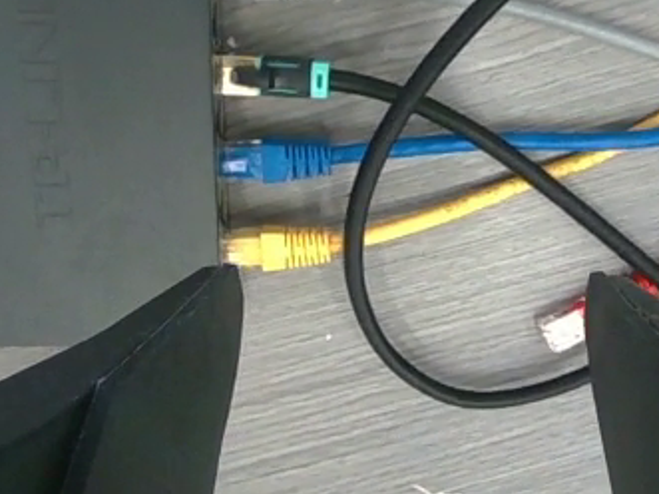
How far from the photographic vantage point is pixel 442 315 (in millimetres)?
308

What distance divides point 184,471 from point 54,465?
0.04m

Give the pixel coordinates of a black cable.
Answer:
[474, 130]

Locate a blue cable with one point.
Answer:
[540,140]

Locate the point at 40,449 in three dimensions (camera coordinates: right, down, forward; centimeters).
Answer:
(-2.4, 1.7, 7.8)

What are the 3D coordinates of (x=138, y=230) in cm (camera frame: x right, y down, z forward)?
(-5.8, -0.6, 27.4)

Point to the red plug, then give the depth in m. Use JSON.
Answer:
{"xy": [560, 329], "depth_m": 0.299}

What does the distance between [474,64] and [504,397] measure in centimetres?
11.8

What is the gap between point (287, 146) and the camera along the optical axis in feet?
0.89

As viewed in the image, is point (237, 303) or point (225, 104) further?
point (225, 104)

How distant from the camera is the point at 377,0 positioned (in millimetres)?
269

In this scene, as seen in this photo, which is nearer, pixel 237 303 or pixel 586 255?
pixel 237 303

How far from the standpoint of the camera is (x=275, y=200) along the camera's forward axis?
293 millimetres

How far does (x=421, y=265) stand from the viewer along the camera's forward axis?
301 millimetres

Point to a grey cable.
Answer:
(618,38)

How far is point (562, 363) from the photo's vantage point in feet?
1.03

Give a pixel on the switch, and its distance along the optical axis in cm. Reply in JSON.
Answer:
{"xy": [30, 74], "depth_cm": 25.7}

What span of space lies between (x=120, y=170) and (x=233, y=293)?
0.13m

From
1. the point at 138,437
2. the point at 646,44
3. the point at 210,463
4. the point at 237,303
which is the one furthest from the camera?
the point at 646,44

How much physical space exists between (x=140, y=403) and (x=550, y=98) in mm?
211

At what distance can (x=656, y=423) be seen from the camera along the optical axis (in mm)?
104

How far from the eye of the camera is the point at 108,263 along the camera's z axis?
0.28 meters
